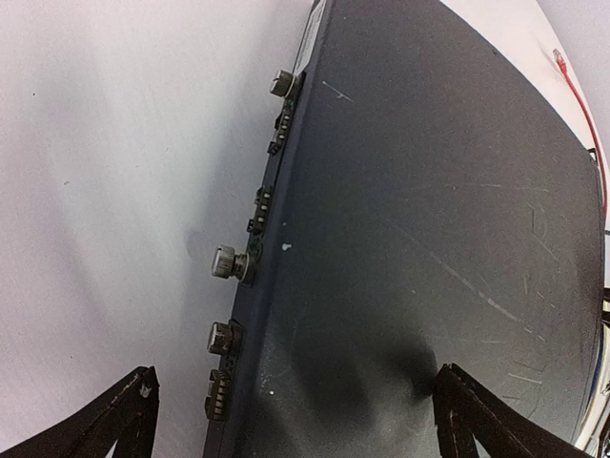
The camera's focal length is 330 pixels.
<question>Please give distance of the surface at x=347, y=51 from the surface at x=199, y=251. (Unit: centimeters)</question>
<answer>It comes to 8.7cm.</answer>
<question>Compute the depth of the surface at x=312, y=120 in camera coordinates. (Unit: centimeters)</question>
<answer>Approximately 8.9cm.</answer>
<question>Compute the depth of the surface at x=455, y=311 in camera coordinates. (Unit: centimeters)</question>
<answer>The depth is 10.0cm.</answer>
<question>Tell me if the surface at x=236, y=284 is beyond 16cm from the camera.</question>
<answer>no</answer>
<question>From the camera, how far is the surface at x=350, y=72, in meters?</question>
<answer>I'd say 0.097m.</answer>
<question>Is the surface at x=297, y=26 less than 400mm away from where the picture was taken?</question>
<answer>yes</answer>
